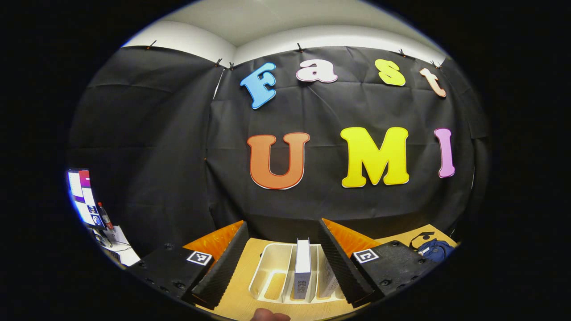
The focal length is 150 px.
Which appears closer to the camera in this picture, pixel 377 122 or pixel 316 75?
pixel 377 122

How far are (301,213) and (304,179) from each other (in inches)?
7.09

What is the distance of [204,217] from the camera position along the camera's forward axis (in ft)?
2.21

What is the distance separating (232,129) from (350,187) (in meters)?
0.68

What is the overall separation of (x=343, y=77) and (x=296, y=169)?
630 mm

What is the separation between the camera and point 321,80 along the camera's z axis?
63.2 centimetres

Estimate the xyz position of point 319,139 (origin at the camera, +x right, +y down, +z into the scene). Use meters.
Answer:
(0.154, -0.114, 0.617)

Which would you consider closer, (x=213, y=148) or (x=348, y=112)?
(x=348, y=112)

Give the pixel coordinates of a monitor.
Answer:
(80, 194)

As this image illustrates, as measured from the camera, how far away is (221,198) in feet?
2.36

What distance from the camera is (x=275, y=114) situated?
2.255 feet

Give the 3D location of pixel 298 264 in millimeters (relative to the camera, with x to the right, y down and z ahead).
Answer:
(25, 222, 202)

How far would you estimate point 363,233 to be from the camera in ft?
1.72

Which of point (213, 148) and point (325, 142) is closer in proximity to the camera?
point (325, 142)

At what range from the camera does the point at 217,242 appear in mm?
93

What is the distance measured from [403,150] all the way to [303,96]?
22.94 inches

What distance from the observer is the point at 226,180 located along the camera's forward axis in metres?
0.70

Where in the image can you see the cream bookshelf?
(272, 271)

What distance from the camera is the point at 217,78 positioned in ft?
2.59

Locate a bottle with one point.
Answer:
(105, 216)

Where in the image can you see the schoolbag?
[435,249]
